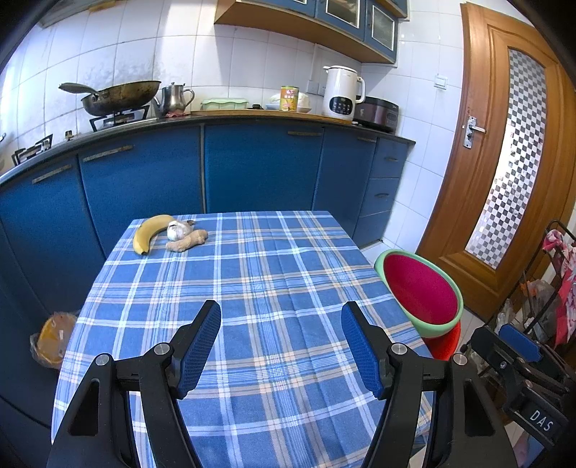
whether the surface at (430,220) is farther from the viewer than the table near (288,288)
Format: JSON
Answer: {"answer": true}
